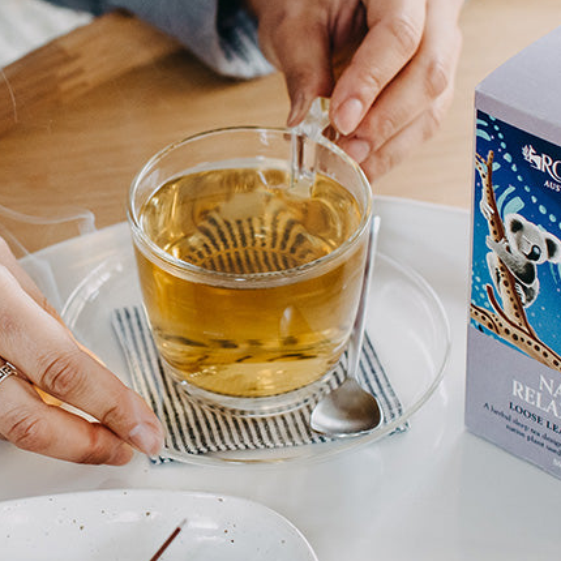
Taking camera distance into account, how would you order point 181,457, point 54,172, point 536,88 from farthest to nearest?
point 54,172 → point 181,457 → point 536,88

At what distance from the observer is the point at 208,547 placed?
2.02ft

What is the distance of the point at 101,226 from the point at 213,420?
0.60ft

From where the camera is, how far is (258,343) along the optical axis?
0.69 metres

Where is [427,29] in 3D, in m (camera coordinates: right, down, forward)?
(0.08, -0.14, 0.83)

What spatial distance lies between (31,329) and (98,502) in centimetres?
9

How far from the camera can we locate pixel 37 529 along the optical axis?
0.62 metres

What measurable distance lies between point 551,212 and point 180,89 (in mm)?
415

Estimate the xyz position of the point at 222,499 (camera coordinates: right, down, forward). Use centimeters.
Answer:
(-2, 9, 62)

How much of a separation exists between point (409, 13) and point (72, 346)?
0.28 metres

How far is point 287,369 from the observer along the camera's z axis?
72 cm

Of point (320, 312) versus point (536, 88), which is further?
point (320, 312)

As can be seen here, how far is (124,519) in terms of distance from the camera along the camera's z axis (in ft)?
2.03

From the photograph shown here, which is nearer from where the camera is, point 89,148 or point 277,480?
point 277,480

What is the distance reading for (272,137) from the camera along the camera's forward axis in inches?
29.5

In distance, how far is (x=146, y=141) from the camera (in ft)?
2.97

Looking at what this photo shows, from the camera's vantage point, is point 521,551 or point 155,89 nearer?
point 521,551

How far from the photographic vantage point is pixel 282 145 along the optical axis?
752 millimetres

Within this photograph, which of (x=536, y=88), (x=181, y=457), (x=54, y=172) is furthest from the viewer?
(x=54, y=172)

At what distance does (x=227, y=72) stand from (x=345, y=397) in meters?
0.31

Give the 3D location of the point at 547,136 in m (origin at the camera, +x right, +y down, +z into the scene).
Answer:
(0.10, -0.06, 0.56)

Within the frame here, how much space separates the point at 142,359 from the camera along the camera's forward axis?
2.44ft

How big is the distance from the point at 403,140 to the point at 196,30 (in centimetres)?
17
